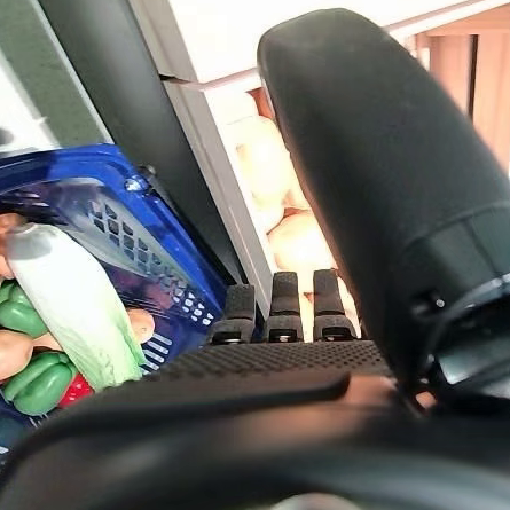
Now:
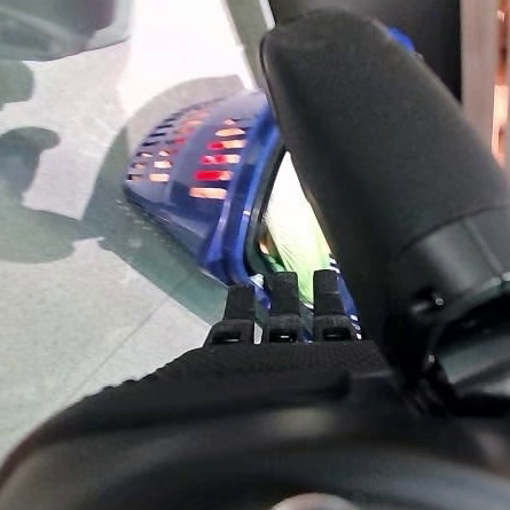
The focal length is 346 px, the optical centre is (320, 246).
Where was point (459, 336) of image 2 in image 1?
on the gripper
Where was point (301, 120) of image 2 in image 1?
on the gripper
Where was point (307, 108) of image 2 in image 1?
on the gripper
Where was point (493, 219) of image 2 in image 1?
on the gripper
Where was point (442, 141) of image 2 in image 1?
on the gripper
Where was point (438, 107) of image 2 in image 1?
on the gripper
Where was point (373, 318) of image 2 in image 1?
on the gripper
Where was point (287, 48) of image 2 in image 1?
on the gripper
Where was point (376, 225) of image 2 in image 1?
on the gripper
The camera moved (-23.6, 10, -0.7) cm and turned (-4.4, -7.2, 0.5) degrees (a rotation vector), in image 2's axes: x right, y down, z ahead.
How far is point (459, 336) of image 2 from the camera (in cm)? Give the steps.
Same point in image 1: it moves with the camera, so can't triangulate
Depth by eye ≈ 5.8 cm
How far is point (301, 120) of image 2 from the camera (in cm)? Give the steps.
Same point in image 1: it moves with the camera, so can't triangulate
Depth by eye ≈ 7.2 cm
